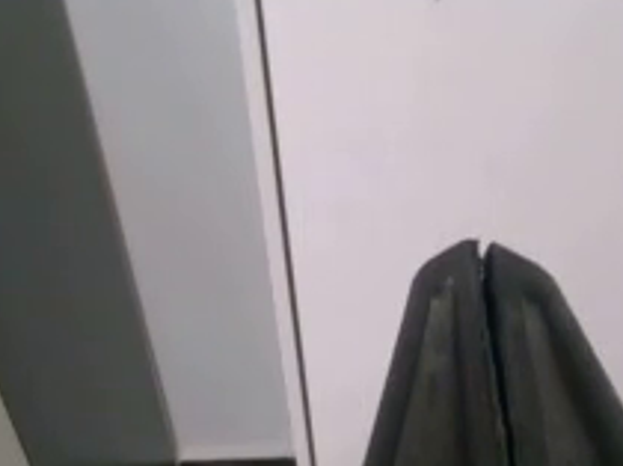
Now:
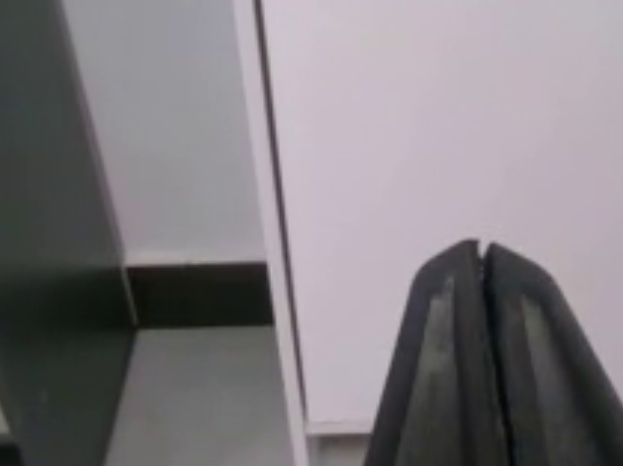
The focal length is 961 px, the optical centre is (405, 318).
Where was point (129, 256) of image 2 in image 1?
[182, 452]
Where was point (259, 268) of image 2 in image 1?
[289, 460]
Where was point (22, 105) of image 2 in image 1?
[110, 386]
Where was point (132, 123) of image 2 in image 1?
[188, 360]
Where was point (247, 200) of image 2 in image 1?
[281, 412]
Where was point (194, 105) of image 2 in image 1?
[239, 348]
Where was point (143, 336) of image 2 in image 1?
out of view
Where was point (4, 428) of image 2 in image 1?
out of view
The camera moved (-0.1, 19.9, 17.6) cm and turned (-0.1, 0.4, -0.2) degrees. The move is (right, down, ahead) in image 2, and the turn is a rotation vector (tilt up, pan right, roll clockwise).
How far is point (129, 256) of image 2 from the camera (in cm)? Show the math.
Match in image 1: (182, 452)
Lens distortion: small
Corrected for the turn = (182, 452) rotated by (0.1, -0.4, 0.2) degrees = (175, 450)
Disparity in y = 450 − 256 = 194 px
Pixels from centre = 450 − 318 = 132 px
Depth = (focal length × move down − pixels from centre × move ahead) ÷ disparity = (961 × 19.9 − 132 × 17.6) ÷ 194 = (19123.9 − 2323.2) ÷ 194 = 16800.7 ÷ 194 = 86.6 cm
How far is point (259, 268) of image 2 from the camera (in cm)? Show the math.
Match in image 1: (289, 460)
Lens distortion: small
Corrected for the turn = (289, 460) rotated by (0.1, -0.4, 0.2) degrees = (282, 458)
Disparity in y = 458 − 268 = 190 px
Pixels from centre = 458 − 318 = 140 px
Depth = (focal length × move down − pixels from centre × move ahead) ÷ disparity = (961 × 19.9 − 140 × 17.6) ÷ 190 = (19123.9 − 2464) ÷ 190 = 16659.9 ÷ 190 = 87.7 cm
